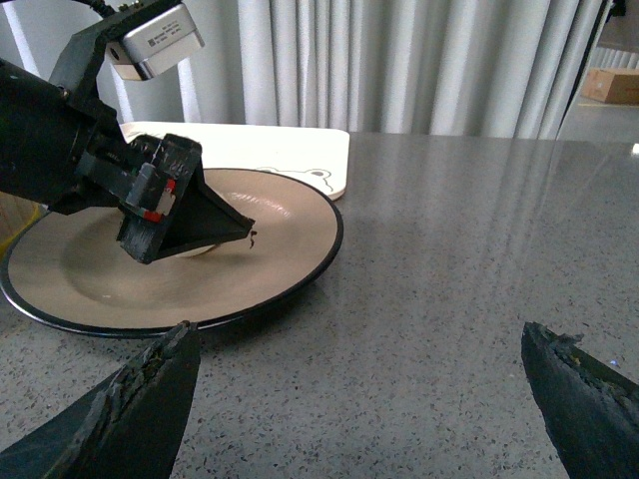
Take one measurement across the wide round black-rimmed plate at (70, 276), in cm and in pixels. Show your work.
True span: about 20.8 cm
Edges: (14, 304), (338, 212)
Span in pixels = sqrt((338 - 14)^2 + (304 - 212)^2) = 337 px
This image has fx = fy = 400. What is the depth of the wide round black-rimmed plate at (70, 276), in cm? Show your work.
Distance from the camera = focal length * true span / span in pixels = 400 * 20.8 / 337 = 24.7 cm
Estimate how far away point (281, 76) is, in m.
0.663
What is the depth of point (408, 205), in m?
0.448
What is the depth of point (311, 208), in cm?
32.6
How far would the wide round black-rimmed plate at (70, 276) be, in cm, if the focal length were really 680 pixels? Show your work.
Distance from the camera = focal length * true span / span in pixels = 680 * 20.8 / 337 = 42.0 cm
